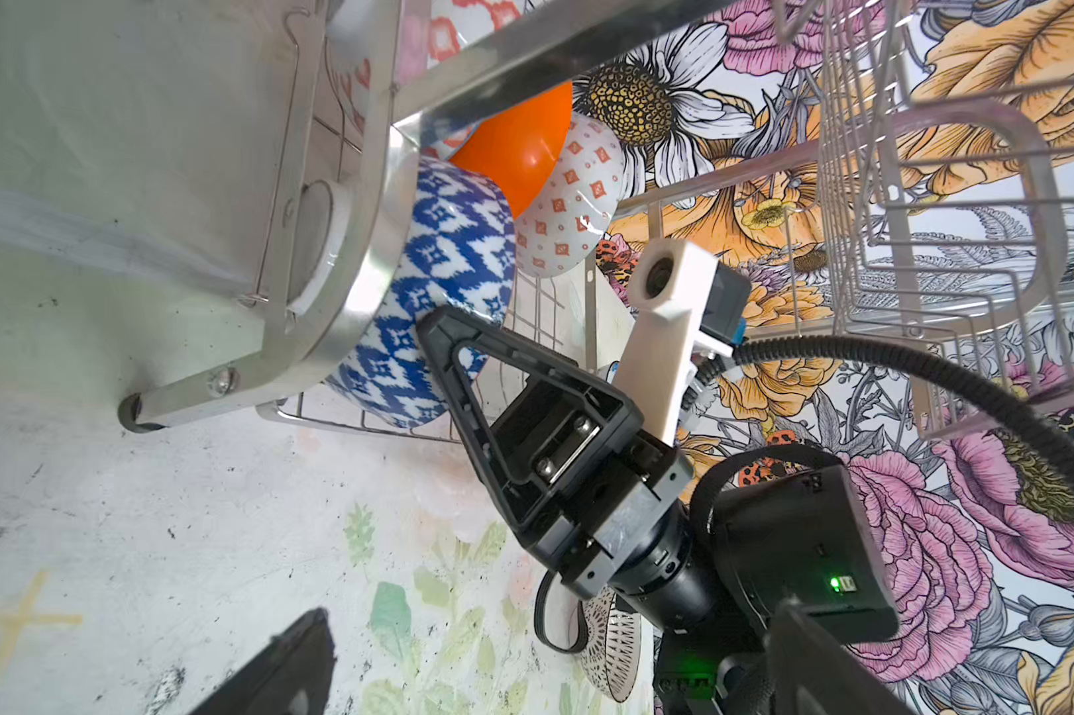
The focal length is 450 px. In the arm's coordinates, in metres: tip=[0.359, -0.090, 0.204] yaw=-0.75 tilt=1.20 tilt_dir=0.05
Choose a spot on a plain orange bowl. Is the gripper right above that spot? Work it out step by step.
Plain orange bowl: pixel (518, 151)
Going straight down, the gripper lands at: (135, 580)
Error right in the picture ~ 0.083 m
Error up in the picture ~ 0.206 m
Picture right, in the arm's axes = (cos(yaw), sin(yaw)) = (cos(-0.75), sin(-0.75)) = (0.732, -0.682)
Picture up, in the arm's axes = (-sin(yaw), cos(yaw)) = (0.682, 0.732)
Move = error right * picture right + error up * picture up = 0.083 * (0.732, -0.682) + 0.206 * (0.682, 0.732) = (0.201, 0.094) m
Goal = tip + move = (0.359, -0.090) + (0.201, 0.094) = (0.560, 0.004) m
Distance to move = sqrt(0.201**2 + 0.094**2) = 0.222 m
Lined up (within 0.02 m)? 0.222 >= 0.02, so no
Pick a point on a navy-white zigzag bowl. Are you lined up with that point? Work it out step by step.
Navy-white zigzag bowl: pixel (443, 275)
Going straight down, the gripper lands at: (135, 580)
Error right in the picture ~ 0.018 m
Error up in the picture ~ 0.101 m
Picture right, in the arm's axes = (cos(yaw), sin(yaw)) = (cos(-0.75), sin(-0.75)) = (0.732, -0.682)
Picture up, in the arm's axes = (-sin(yaw), cos(yaw)) = (0.682, 0.732)
Move = error right * picture right + error up * picture up = 0.018 * (0.732, -0.682) + 0.101 * (0.682, 0.732) = (0.082, 0.062) m
Goal = tip + move = (0.359, -0.090) + (0.082, 0.062) = (0.441, -0.028) m
Distance to move = sqrt(0.082**2 + 0.062**2) = 0.103 m
Lined up (within 0.02 m)? 0.103 >= 0.02, so no
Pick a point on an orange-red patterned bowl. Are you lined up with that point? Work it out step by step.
Orange-red patterned bowl: pixel (571, 206)
Going straight down, the gripper lands at: (135, 580)
Error right in the picture ~ 0.143 m
Error up in the picture ~ 0.209 m
Picture right, in the arm's axes = (cos(yaw), sin(yaw)) = (cos(-0.75), sin(-0.75)) = (0.732, -0.682)
Picture up, in the arm's axes = (-sin(yaw), cos(yaw)) = (0.682, 0.732)
Move = error right * picture right + error up * picture up = 0.143 * (0.732, -0.682) + 0.209 * (0.682, 0.732) = (0.247, 0.055) m
Goal = tip + move = (0.359, -0.090) + (0.247, 0.055) = (0.606, -0.035) m
Distance to move = sqrt(0.247**2 + 0.055**2) = 0.253 m
Lined up (within 0.02 m)? 0.253 >= 0.02, so no
